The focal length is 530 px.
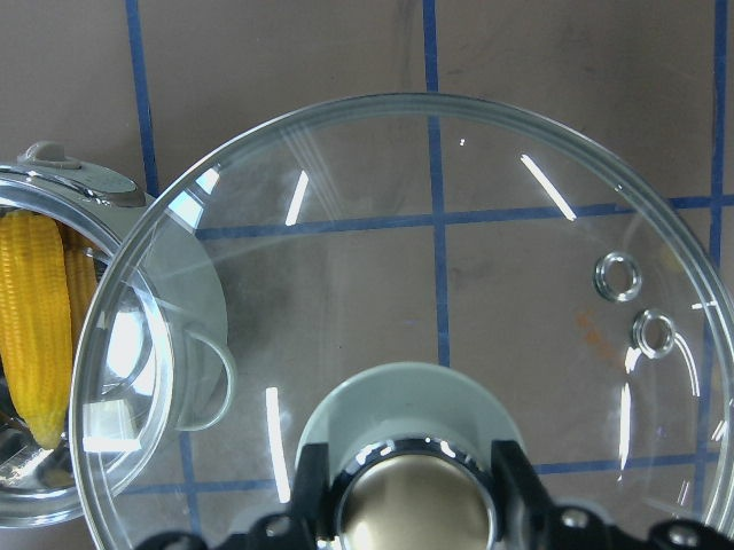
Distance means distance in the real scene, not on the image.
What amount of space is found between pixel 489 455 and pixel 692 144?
40.5cm

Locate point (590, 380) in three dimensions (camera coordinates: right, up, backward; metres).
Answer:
(0.194, -0.099, -0.475)

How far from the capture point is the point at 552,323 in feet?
1.534

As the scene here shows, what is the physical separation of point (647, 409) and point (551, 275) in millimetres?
134

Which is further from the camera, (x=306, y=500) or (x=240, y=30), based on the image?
(x=240, y=30)

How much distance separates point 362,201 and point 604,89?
219 millimetres

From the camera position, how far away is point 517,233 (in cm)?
44.9

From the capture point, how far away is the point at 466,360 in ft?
1.554

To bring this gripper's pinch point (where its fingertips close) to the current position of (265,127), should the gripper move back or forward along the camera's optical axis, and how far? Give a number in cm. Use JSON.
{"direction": "forward", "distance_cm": 3.0}

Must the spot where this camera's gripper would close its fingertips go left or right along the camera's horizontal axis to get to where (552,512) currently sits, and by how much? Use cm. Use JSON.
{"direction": "right", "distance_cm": 2.8}

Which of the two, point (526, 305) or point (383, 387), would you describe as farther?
point (526, 305)

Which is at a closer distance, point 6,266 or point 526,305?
point 6,266

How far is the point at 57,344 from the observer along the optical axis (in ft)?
1.279

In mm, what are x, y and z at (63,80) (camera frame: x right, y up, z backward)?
(-258, 159, -438)

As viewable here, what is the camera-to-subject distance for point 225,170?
0.647 ft

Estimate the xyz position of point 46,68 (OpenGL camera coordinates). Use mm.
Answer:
(-272, 169, -437)

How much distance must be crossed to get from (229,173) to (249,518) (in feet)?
1.244

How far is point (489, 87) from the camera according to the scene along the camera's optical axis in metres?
0.437

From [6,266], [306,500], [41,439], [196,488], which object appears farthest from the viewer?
[196,488]

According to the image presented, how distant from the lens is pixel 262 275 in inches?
15.63

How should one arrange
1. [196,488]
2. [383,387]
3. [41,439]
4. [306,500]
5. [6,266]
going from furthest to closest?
[196,488], [41,439], [6,266], [383,387], [306,500]

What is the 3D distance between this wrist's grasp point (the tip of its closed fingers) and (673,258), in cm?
11.8

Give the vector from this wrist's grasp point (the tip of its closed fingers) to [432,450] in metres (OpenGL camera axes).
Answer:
(0.004, 0.014, 0.022)

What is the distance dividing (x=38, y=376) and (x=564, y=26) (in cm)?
48.7

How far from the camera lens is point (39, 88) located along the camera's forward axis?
44.0 cm

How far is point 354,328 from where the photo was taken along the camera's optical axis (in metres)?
0.458

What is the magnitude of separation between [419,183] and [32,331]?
1.007 ft
